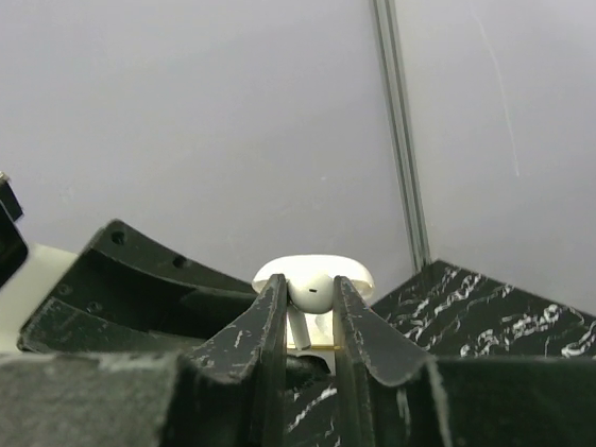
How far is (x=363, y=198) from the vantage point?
0.82 metres

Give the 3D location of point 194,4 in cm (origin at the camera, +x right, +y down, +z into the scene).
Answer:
(-14.1, -29.9, 57.8)

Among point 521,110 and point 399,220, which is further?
point 399,220

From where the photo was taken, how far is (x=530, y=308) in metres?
0.71

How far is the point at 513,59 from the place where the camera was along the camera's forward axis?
0.59m

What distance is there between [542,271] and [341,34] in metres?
0.54

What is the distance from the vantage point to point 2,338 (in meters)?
0.18

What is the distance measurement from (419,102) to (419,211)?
0.23 m

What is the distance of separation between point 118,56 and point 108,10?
5.4cm

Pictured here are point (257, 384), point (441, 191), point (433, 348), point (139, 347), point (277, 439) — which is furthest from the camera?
point (441, 191)

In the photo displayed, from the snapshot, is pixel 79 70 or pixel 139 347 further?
pixel 79 70

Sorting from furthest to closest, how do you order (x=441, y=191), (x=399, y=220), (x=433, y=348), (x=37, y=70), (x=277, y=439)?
(x=399, y=220) > (x=441, y=191) > (x=433, y=348) > (x=37, y=70) > (x=277, y=439)

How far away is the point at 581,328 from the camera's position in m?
0.64

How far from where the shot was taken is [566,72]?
21.10 inches

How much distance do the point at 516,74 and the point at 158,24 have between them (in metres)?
0.51

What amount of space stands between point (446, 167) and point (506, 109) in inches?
6.67

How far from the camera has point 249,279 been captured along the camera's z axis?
2.370 feet

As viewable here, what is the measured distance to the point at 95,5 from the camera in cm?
52.0

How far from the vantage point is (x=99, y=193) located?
1.866ft

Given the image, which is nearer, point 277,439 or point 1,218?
point 277,439

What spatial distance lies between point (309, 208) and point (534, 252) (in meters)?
0.40

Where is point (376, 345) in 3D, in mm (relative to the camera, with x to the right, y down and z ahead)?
(16, 25, 83)

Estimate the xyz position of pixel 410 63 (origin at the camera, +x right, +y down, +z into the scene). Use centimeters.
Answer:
(20.3, -28.8, 74.3)
